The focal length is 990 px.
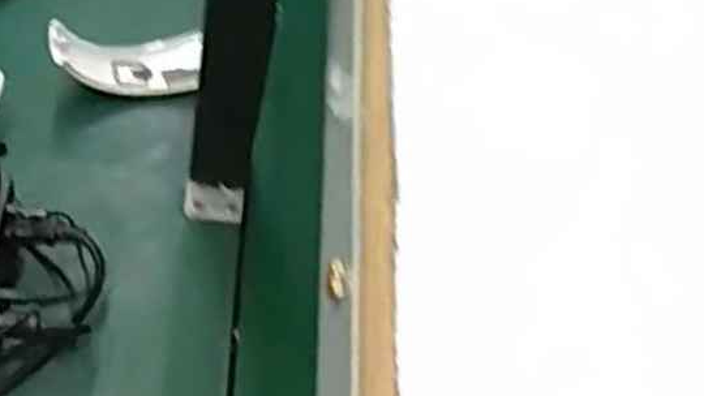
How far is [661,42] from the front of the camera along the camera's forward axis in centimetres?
127.8

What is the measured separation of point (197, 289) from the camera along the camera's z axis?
0.67 meters

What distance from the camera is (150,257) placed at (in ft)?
2.24

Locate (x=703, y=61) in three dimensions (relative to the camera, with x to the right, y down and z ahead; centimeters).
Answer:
(42.6, -16.8, 129.6)

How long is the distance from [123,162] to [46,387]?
0.18 m

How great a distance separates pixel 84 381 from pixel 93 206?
13.9 cm

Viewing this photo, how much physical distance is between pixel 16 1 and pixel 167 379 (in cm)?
34.7

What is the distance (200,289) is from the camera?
26.47 inches

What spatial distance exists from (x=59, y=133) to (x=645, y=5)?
0.82m

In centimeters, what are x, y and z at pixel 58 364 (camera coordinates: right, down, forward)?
(-18.6, 10.6, 61.1)

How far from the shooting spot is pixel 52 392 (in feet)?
1.98

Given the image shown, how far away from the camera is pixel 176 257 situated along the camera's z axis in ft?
2.24

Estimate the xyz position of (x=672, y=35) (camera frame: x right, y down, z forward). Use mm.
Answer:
(386, -199, 1284)

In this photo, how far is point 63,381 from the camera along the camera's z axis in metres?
0.61

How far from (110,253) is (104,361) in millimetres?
89

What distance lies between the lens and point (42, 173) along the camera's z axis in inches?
27.72

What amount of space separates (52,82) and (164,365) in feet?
0.80

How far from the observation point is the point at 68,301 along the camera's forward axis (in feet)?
1.99
